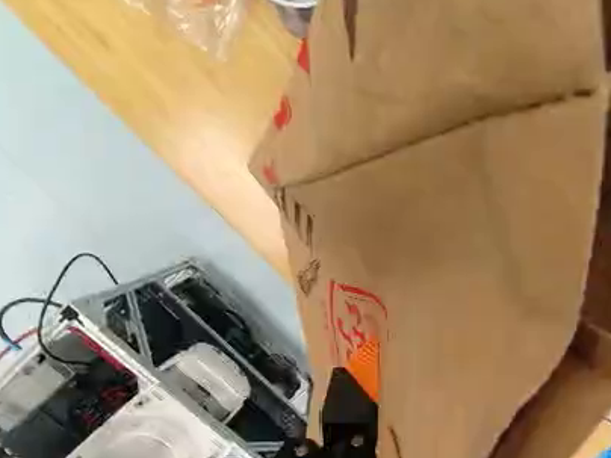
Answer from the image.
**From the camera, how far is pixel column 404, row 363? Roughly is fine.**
roughly 4 inches

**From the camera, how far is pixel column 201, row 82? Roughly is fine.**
roughly 19 inches

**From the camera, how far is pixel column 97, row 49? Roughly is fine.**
roughly 19 inches

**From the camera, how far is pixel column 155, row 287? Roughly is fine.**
roughly 37 inches

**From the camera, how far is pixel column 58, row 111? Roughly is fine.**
roughly 49 inches

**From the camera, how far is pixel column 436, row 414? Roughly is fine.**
roughly 3 inches

